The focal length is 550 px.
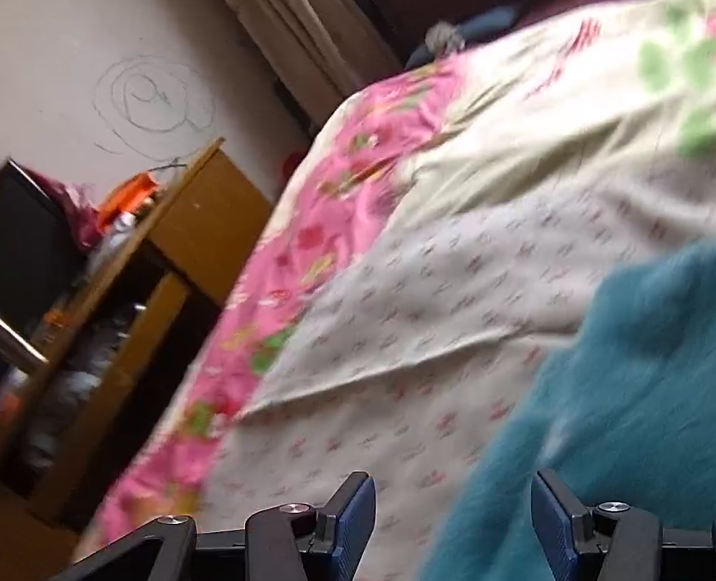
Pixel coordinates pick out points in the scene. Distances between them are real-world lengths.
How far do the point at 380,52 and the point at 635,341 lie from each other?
2.009m

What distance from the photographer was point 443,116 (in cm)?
86.2

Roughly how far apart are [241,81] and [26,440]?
1645mm

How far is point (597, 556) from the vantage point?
0.079 m

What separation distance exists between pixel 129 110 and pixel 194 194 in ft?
2.408

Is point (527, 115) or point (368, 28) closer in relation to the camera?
point (527, 115)

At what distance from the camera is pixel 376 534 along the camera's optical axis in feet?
1.133

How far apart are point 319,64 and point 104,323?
4.417ft

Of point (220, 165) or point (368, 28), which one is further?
point (368, 28)

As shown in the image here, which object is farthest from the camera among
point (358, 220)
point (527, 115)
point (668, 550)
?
point (358, 220)

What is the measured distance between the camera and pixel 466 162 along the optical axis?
24.50 inches

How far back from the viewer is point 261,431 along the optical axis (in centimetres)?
51.3

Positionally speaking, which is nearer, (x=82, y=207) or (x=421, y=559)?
(x=421, y=559)

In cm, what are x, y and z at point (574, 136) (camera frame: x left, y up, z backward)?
(-21.3, 16.1, -51.6)

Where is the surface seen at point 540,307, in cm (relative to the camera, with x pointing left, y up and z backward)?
(-12.6, -1.1, -37.1)

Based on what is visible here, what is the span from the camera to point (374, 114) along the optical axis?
1071 mm

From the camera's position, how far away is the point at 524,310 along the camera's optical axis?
378 millimetres

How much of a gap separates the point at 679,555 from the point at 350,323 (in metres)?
0.442

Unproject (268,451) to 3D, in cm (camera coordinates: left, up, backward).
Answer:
(8.5, -14.5, -48.9)

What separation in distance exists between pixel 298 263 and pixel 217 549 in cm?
73.4

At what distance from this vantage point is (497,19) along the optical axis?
1623 millimetres

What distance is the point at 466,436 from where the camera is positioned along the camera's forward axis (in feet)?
1.127

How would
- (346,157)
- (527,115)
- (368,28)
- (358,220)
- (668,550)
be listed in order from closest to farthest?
(668,550)
(527,115)
(358,220)
(346,157)
(368,28)
